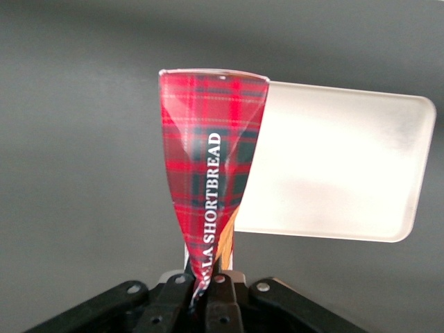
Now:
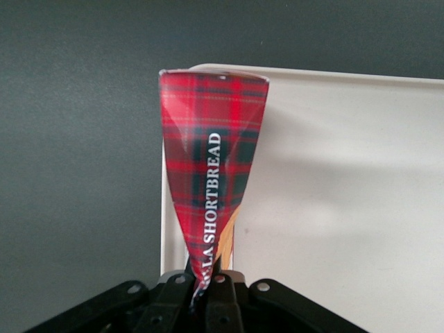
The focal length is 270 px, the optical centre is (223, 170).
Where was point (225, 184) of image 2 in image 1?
moved
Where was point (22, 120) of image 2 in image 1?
[149, 100]
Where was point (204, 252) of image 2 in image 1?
moved
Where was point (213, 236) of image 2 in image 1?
moved
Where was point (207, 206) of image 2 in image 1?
moved
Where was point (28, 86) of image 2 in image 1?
[153, 84]
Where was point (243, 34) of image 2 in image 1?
[251, 64]
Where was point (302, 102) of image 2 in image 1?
[278, 96]
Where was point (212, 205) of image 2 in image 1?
moved
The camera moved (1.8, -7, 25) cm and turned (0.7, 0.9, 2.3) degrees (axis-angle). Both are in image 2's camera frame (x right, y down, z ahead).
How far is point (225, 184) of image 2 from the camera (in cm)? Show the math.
Same point in image 1: it moved, so can't triangulate
Estimated depth ≈ 10.4 cm
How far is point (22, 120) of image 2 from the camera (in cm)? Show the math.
Same point in image 1: (149, 100)
Lens distortion: small
With the camera's turn undone = (149, 100) rotated by (-0.7, -0.9, -2.3) degrees = (142, 106)
Shift in x = 142 - 22 = 120 px
Pixels from centre = 142 - 223 = -81 px
Depth = (focal length · move right - pixels from centre · move ahead) / shift = (270 · 1.8 - (-81) · 25) / 120 = (486 - (-2025)) / 120 = 2511 / 120 = 20.9 cm
